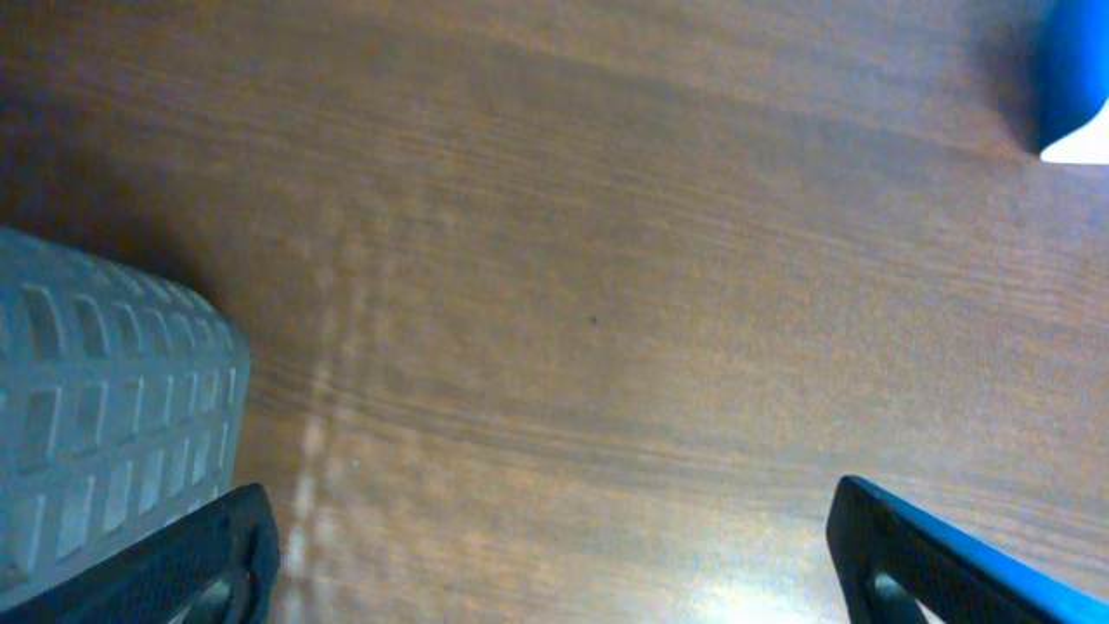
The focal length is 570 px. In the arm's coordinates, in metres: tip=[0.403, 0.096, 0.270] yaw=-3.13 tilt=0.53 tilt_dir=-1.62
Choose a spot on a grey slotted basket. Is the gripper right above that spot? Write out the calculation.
Grey slotted basket: at (125, 361)
Where the gripper would land: (539, 394)
Gap right in the picture ≈ -0.168 m
Gap up in the picture ≈ 0.022 m
Picture right, in the arm's axes = (cos(yaw), sin(yaw)) = (cos(-3.13), sin(-3.13)) = (-1.000, -0.012)
Picture up, in the arm's axes = (-sin(yaw), cos(yaw)) = (0.012, -1.000)
Move = gap right * picture right + gap up * picture up = -0.168 * (-1.000, -0.012) + 0.022 * (0.012, -1.000) = (0.168, -0.020) m
New position = tip + move = (0.403, 0.096) + (0.168, -0.020) = (0.571, 0.076) m
Length of the move = sqrt(0.168^2 + (-0.020)^2) = 0.169 m
Lined up (within 0.02 m)? 0.169 >= 0.02, so no
